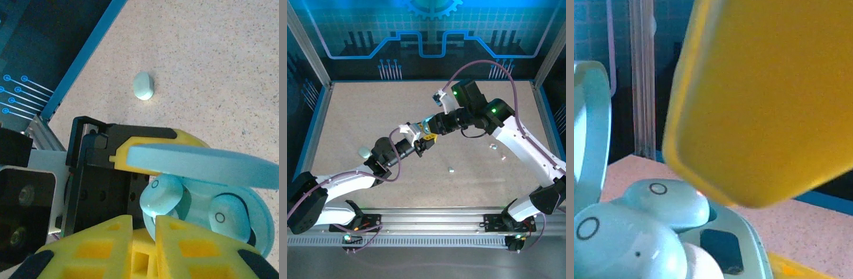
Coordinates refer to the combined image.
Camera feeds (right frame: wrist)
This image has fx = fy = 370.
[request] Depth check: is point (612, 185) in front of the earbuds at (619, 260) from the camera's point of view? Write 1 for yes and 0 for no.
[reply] 0
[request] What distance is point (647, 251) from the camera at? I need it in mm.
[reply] roughly 62 mm
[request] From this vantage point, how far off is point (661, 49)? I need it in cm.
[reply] roughly 81.1 cm
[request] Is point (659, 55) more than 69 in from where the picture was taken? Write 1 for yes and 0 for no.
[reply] 0
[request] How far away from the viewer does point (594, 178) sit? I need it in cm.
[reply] roughly 12.8 cm
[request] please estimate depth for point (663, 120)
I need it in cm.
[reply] roughly 86.7 cm
